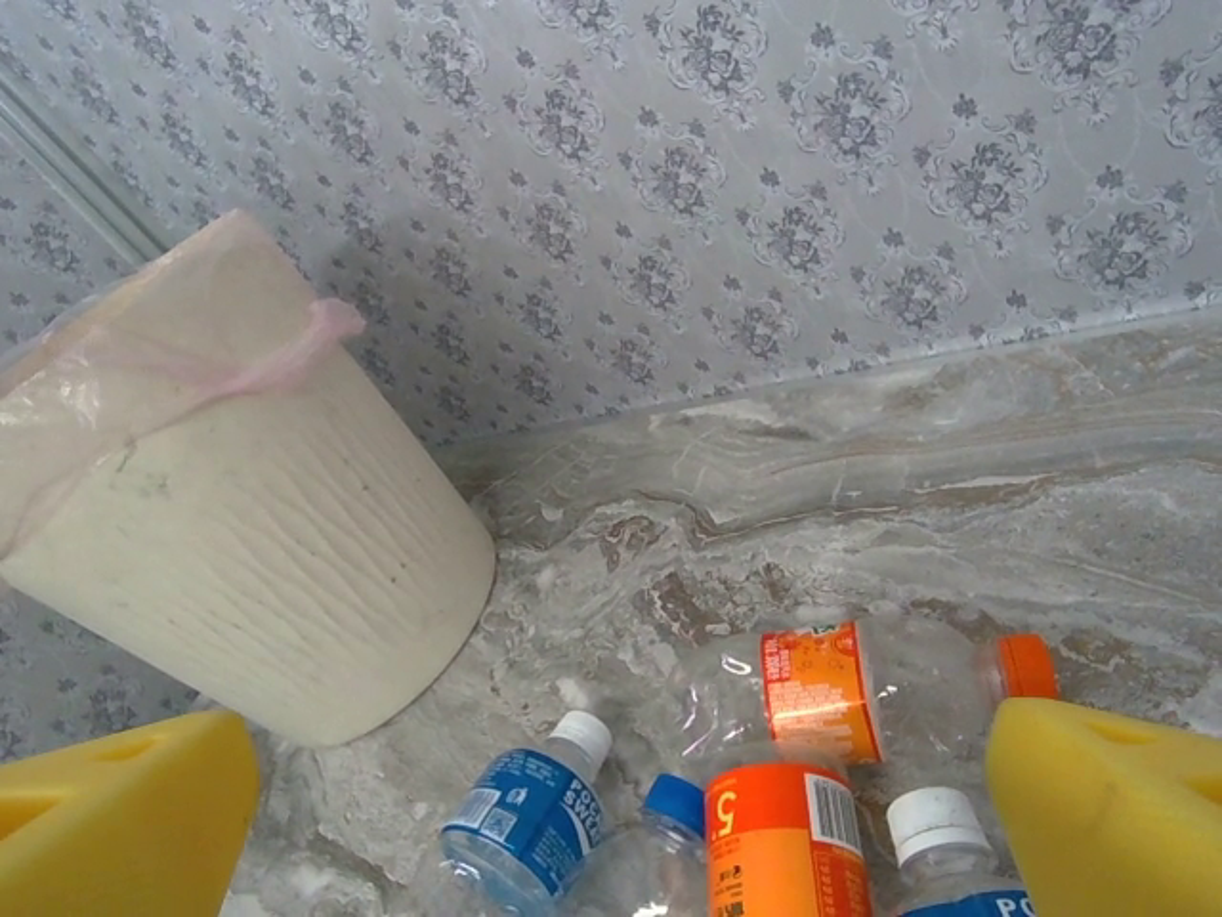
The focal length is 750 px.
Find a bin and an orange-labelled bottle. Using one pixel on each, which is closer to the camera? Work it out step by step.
Bin: pixel (251, 537), depth: about 41.5 cm
Orange-labelled bottle: pixel (783, 841), depth: about 26.0 cm
Compare the depths: 26.0 < 41.5
Closer to the camera: orange-labelled bottle
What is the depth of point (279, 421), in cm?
42.1
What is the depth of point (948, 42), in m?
0.38
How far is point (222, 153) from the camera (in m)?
0.63
